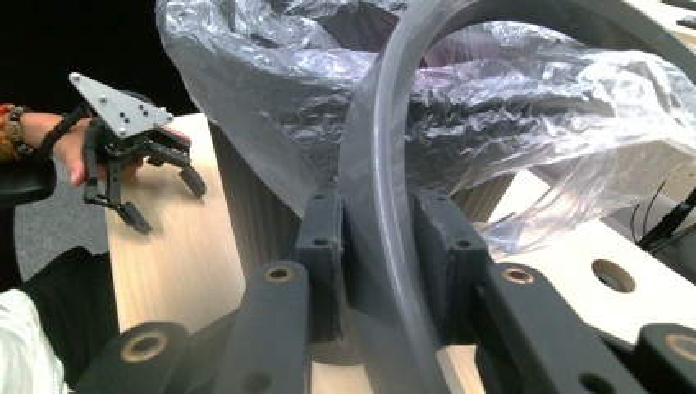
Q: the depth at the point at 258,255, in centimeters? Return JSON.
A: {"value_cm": 25.7}
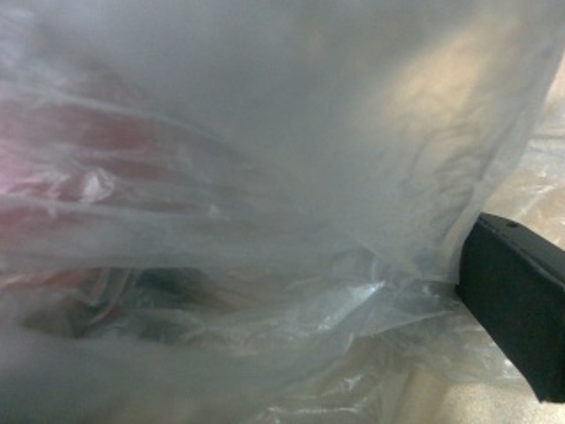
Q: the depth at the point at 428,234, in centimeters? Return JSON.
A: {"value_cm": 8.3}
